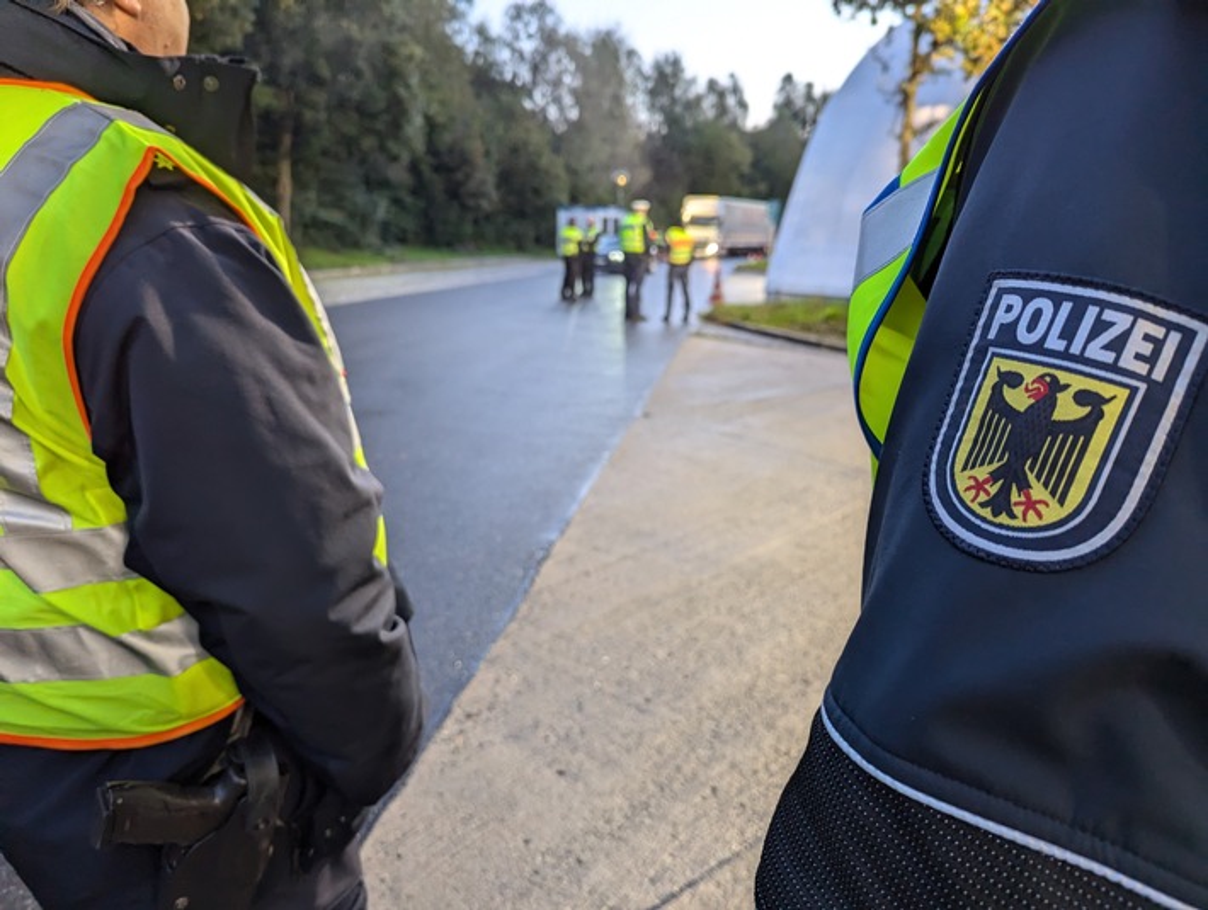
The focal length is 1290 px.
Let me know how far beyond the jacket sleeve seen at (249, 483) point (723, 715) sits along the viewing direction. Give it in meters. 0.35 m
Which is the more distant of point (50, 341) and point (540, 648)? point (540, 648)
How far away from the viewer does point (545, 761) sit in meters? 1.43 m
